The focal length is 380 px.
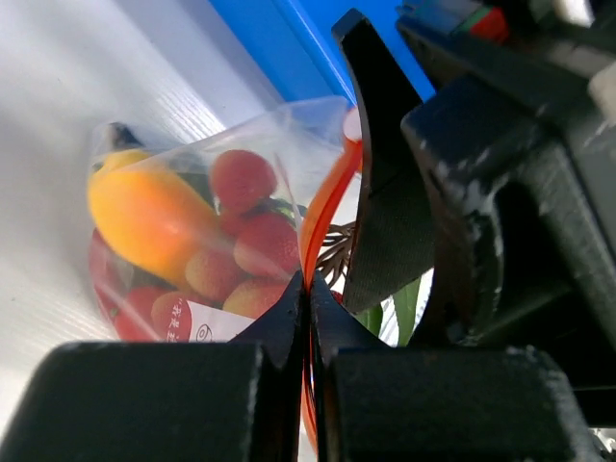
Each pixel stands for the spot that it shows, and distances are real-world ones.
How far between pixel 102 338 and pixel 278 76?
10.88 inches

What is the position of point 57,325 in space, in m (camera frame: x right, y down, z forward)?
(-0.200, 0.080, 0.296)

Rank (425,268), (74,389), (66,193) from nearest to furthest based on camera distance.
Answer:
(74,389), (425,268), (66,193)

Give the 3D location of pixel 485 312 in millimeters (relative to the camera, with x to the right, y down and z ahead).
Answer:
(40, 19, 84)

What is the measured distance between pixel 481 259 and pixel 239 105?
0.324m

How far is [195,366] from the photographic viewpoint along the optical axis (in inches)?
1.33

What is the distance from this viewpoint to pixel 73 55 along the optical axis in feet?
0.936

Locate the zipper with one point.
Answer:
(327, 207)

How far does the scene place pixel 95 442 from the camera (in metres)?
0.030

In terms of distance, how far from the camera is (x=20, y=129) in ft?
0.896

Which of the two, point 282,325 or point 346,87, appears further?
point 346,87

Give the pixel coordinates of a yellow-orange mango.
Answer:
(144, 217)

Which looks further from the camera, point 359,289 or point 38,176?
point 38,176

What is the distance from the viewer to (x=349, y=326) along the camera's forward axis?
92mm

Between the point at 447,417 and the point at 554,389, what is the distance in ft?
0.034

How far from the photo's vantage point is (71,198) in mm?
295

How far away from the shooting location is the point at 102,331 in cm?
31.4

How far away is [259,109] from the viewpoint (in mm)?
370

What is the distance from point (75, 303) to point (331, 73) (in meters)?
0.270
